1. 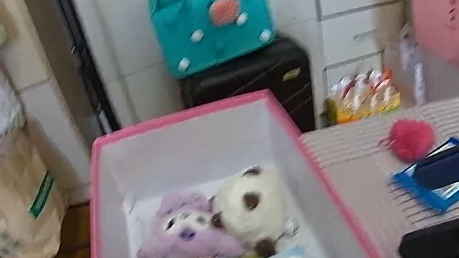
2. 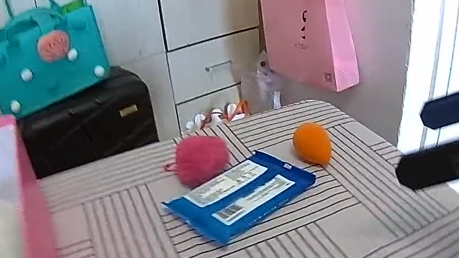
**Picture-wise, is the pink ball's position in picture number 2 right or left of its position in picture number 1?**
left

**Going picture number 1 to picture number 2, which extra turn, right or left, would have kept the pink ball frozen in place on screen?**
left

